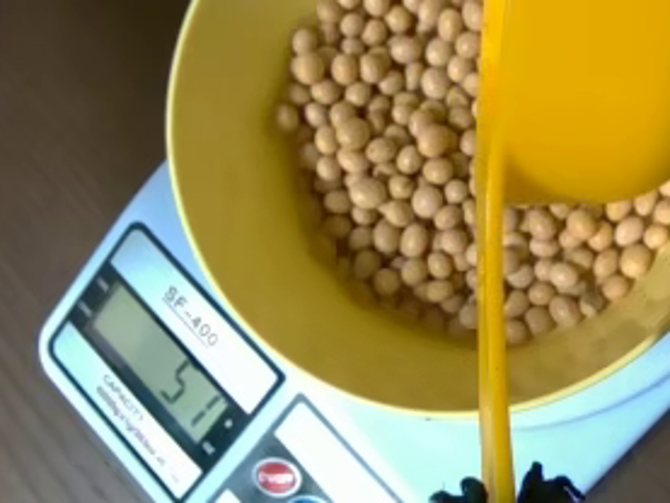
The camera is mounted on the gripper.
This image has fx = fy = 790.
> Which has more distance from the camera: the bright yellow scoop at 625,3 or the spot at pixel 511,214?
Farther: the spot at pixel 511,214
> Which has more distance from the camera: the spot at pixel 15,383 or the spot at pixel 354,240?
Farther: the spot at pixel 15,383
> Which has more distance from the camera: the spot at pixel 521,380 or the spot at pixel 468,20?
Farther: the spot at pixel 468,20
> Which has more distance from the camera: the spot at pixel 593,315 or the spot at pixel 651,170?
Farther: the spot at pixel 593,315
> Distance of the spot at pixel 521,380 relative to the bright yellow scoop at 625,3? Answer in centimetres. Roughly is fine.
Roughly 9 centimeters in a straight line.
